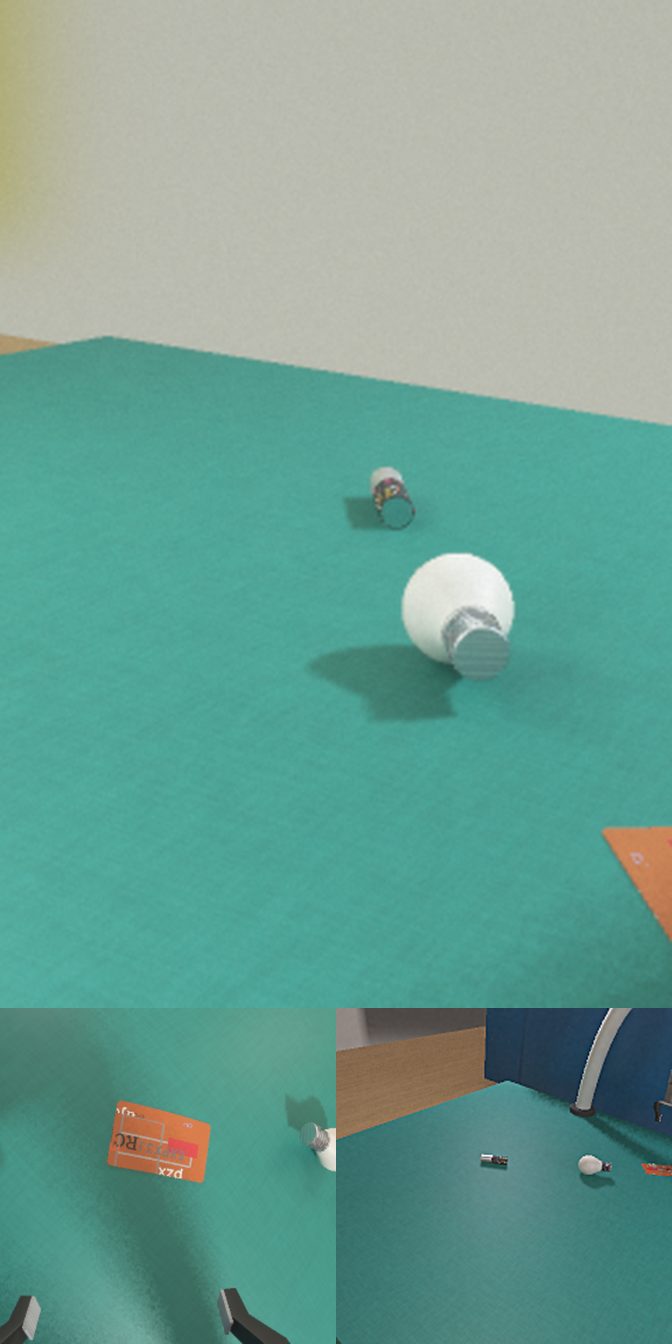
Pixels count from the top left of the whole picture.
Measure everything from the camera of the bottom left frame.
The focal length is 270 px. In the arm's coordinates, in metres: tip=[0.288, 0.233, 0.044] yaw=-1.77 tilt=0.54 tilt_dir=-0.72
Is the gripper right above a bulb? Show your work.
Bulb: pixel (329, 1146)
Spot straight below the gripper: (99, 1256)
Error right in the image ≈ 0.239 m
Error up in the image ≈ 0.090 m
Image right, in the arm's axes = (cos(yaw), sin(yaw)) = (cos(-1.77), sin(-1.77)) = (-0.198, -0.980)
Image up, in the arm's axes = (-sin(yaw), cos(yaw)) = (0.980, -0.198)
Move = error right × image right + error up × image up = 0.239 × (-0.198, -0.980) + 0.090 × (0.980, -0.198) = (0.041, -0.252) m
Target = tip + move = (0.288, 0.233) + (0.041, -0.252) = (0.329, -0.019) m
Length of the move = √(0.041² + (-0.252)²) = 0.255 m
Lined up (within 0.02 m)? 0.255 ≥ 0.02, so no
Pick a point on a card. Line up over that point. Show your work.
Card: pixel (159, 1142)
Spot straight below the gripper: (99, 1256)
Error right in the image ≈ 0.054 m
Error up in the image ≈ 0.090 m
Image right, in the arm's axes = (cos(yaw), sin(yaw)) = (cos(-1.77), sin(-1.77)) = (-0.198, -0.980)
Image up, in the arm's axes = (-sin(yaw), cos(yaw)) = (0.980, -0.198)
Move = error right × image right + error up × image up = 0.054 × (-0.198, -0.980) + 0.090 × (0.980, -0.198) = (0.078, -0.071) m
Target = tip + move = (0.288, 0.233) + (0.078, -0.071) = (0.366, 0.162) m
Length of the move = √(0.078² + (-0.071)²) = 0.105 m
Lined up already (within 0.02 m)? 0.105 ≥ 0.02, so no
